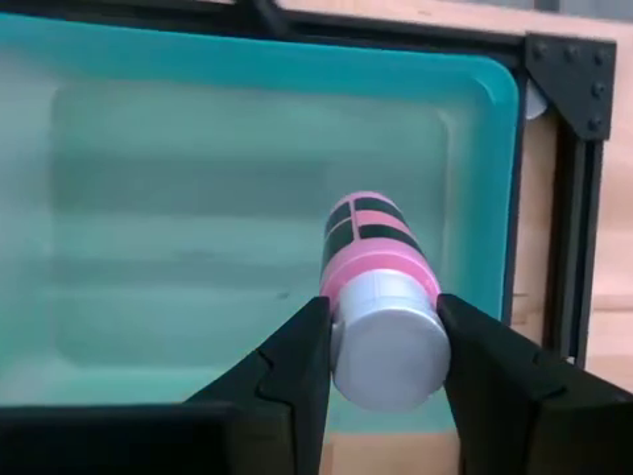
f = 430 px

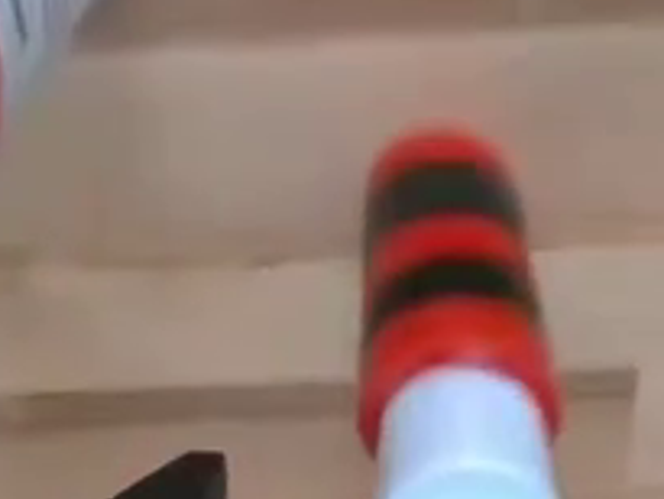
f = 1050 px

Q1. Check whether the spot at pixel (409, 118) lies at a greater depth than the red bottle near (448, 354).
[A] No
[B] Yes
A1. [B]

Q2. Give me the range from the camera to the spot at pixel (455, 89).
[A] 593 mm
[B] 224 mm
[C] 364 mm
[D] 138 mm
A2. [B]

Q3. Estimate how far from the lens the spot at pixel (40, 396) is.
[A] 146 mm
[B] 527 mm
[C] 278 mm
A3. [C]

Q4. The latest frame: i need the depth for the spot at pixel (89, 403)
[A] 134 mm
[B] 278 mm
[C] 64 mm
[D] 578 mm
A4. [B]

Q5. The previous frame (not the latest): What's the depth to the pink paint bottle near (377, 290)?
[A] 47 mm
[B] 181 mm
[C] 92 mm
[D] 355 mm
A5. [C]

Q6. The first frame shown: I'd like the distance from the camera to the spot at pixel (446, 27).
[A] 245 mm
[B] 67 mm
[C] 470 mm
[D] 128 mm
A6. [A]

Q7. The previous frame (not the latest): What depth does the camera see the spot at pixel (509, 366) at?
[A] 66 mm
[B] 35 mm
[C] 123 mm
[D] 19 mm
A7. [A]

